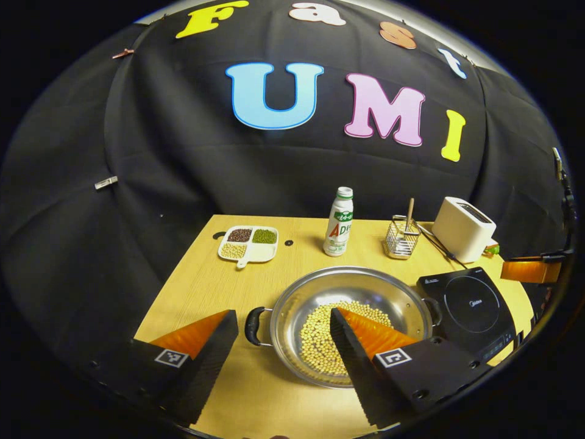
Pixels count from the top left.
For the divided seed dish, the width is 161mm.
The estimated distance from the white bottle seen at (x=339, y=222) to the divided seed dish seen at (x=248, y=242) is 248mm.
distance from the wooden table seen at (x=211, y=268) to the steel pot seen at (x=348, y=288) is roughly 328mm
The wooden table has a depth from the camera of 454mm.
